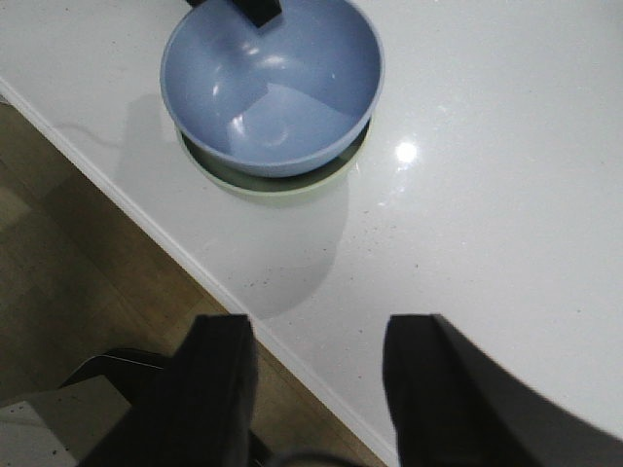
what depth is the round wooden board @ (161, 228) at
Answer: This photo doesn't show any round wooden board.
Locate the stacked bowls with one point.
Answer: (278, 88)
